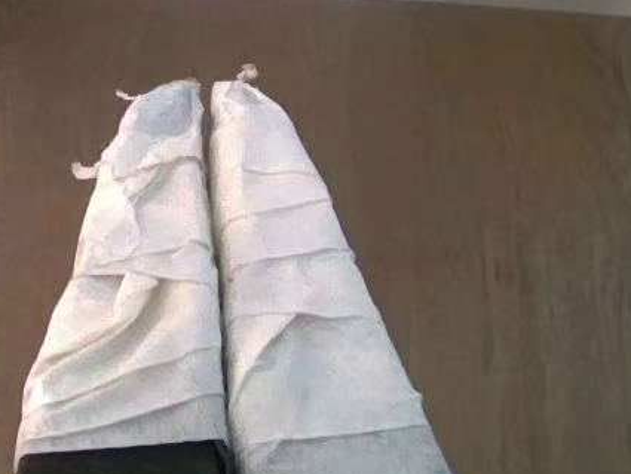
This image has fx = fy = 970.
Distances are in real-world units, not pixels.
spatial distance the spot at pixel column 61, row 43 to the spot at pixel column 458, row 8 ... 0.379 m
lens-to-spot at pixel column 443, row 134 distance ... 0.901 m
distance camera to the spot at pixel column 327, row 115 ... 0.887 m
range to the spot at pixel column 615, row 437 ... 0.821 m
